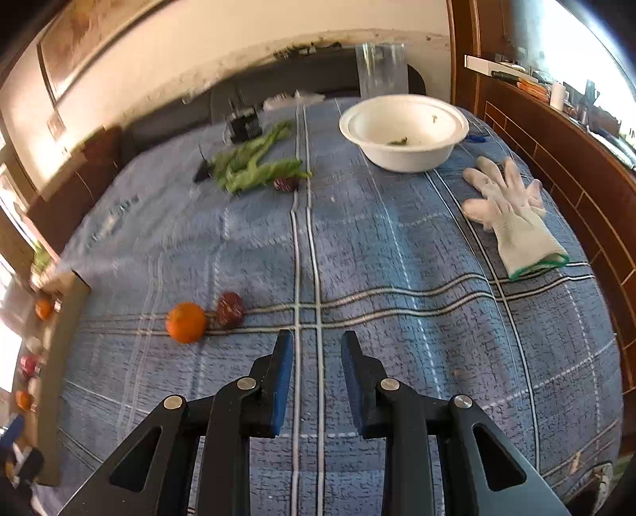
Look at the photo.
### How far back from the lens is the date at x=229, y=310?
About 16.7 cm from the camera.

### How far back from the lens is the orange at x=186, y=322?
About 15.9 cm from the camera.

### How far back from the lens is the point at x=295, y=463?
About 10.9 cm from the camera.

